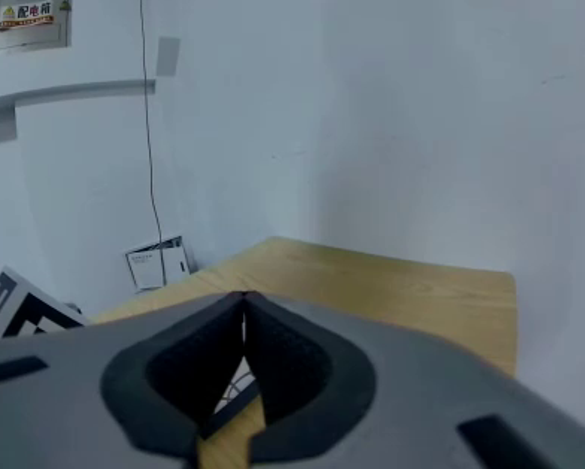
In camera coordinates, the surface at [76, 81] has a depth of 50.9 centimetres.
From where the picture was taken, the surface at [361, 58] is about 35.0 centimetres away.
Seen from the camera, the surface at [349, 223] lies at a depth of 52.4 centimetres.
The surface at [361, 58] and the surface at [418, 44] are 11.0 centimetres apart.
